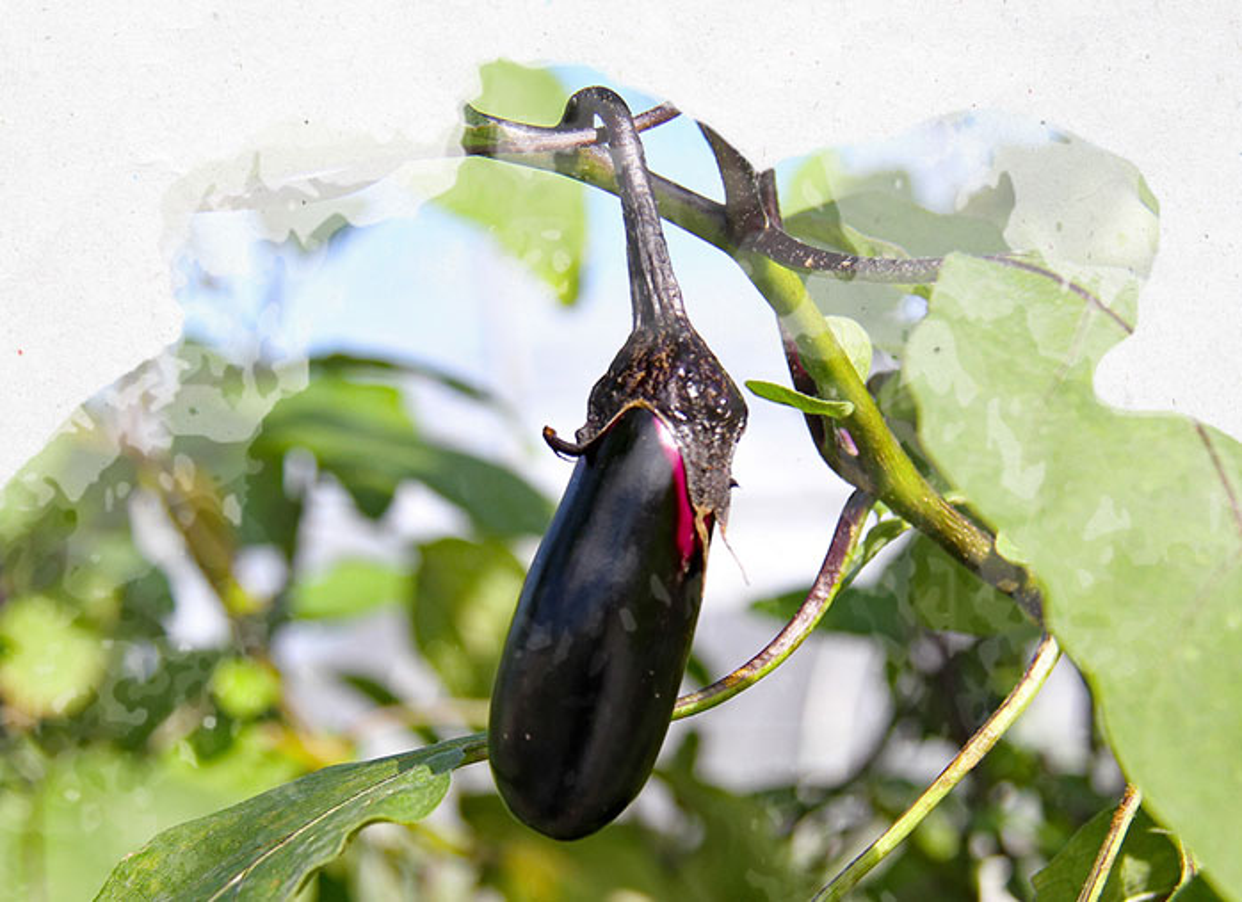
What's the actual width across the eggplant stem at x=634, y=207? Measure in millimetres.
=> around 8 millimetres
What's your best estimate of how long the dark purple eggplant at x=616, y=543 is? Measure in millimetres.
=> around 181 millimetres
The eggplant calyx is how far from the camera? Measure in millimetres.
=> around 503 millimetres
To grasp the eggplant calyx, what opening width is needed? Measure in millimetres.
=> around 47 millimetres
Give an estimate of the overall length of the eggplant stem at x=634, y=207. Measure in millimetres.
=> around 61 millimetres
